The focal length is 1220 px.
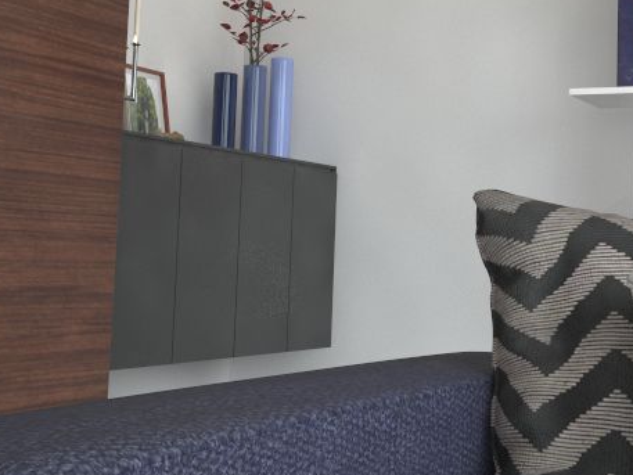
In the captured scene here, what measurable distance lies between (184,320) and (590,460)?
2241 millimetres

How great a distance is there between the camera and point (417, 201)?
12.7 feet

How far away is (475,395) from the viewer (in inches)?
46.7

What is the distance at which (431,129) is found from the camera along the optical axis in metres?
3.85

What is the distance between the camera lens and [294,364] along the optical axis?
4.07 m

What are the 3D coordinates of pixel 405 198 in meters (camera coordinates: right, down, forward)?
(0.28, -0.12, 3.89)

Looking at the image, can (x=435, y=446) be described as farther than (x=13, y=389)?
No

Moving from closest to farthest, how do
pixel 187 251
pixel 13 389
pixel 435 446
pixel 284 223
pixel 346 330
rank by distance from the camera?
pixel 435 446 < pixel 13 389 < pixel 187 251 < pixel 284 223 < pixel 346 330

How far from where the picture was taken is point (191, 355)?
3.32 m

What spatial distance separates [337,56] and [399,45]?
230 mm

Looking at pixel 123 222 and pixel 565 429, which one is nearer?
pixel 565 429

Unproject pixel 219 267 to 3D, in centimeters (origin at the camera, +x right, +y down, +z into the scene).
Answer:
(-26, 8, 342)

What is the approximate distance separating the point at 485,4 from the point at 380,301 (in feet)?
3.27

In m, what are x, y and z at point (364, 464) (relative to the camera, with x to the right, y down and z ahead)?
(0.04, 0.18, 0.99)

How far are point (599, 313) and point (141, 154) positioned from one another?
207 centimetres

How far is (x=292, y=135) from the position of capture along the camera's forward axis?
4106mm

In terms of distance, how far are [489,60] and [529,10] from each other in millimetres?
199

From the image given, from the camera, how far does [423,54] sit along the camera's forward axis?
12.7 ft

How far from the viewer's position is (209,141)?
13.3 feet

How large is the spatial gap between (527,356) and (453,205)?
263cm

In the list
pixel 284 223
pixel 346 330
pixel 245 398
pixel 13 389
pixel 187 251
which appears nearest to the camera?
pixel 245 398

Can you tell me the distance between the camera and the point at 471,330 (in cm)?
377

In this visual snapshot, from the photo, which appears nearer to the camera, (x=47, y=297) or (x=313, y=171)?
(x=47, y=297)
